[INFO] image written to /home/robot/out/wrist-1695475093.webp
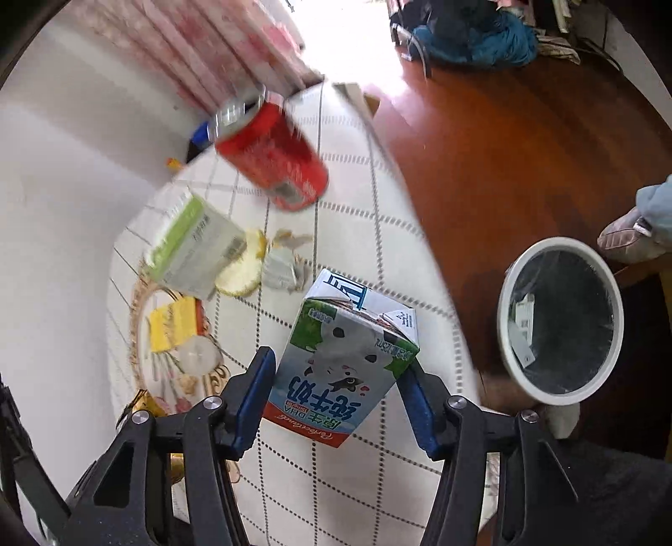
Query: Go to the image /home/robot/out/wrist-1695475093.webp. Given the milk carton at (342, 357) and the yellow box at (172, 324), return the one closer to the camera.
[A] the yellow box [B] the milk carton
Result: [B] the milk carton
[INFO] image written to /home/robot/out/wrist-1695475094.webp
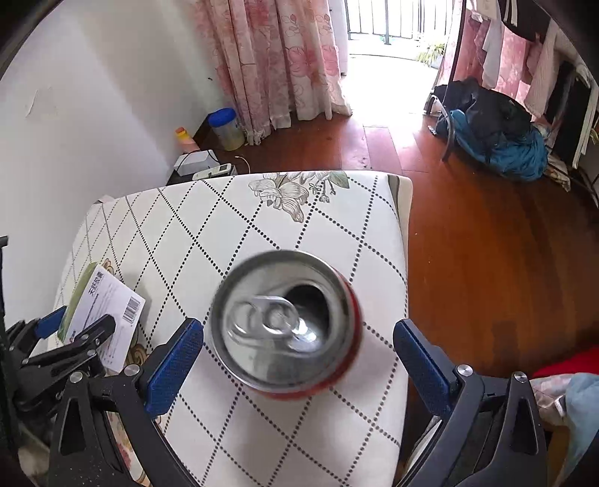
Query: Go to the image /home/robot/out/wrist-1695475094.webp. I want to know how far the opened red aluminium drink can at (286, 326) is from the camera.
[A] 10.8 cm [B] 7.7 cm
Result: [B] 7.7 cm
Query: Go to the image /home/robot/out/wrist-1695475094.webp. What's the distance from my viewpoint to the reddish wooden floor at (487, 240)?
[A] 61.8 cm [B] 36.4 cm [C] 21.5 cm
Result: [A] 61.8 cm
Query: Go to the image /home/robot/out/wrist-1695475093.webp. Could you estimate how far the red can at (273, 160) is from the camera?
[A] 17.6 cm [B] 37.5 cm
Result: [A] 17.6 cm
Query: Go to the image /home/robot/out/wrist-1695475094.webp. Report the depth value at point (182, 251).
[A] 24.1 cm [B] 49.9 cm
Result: [A] 24.1 cm
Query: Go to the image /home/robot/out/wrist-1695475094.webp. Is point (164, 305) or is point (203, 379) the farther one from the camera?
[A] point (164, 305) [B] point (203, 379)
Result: [A] point (164, 305)
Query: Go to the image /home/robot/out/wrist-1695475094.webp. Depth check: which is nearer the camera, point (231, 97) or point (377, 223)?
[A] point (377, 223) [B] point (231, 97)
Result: [A] point (377, 223)
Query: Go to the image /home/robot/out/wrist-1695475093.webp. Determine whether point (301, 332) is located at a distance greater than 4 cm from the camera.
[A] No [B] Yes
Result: [B] Yes
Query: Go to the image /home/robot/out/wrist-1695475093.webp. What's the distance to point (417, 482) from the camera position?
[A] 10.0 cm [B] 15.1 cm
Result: [B] 15.1 cm
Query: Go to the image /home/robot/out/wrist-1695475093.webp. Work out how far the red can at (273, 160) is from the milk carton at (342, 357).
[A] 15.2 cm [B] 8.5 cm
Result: [A] 15.2 cm
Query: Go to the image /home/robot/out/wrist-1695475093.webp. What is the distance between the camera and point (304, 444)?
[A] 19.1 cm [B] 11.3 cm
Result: [A] 19.1 cm
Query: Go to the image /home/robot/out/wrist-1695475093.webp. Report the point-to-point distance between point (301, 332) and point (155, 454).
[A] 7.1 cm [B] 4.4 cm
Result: [A] 7.1 cm
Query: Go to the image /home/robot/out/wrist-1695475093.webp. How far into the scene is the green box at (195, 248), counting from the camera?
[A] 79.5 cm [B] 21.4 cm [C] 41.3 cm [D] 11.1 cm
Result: [B] 21.4 cm
